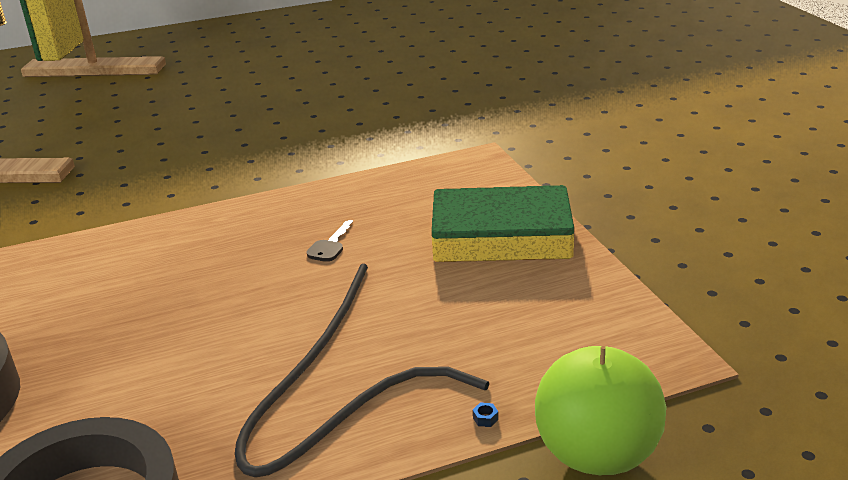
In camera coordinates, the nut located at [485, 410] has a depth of 54 cm.
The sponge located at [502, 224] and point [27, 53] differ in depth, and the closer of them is the sponge located at [502, 224].
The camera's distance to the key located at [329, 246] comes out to 70 cm.
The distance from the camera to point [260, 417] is 54 cm.
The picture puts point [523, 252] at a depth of 67 cm.
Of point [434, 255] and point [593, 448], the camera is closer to point [593, 448].
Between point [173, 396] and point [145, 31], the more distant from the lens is point [145, 31].
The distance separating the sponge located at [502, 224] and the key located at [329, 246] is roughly 13 cm.
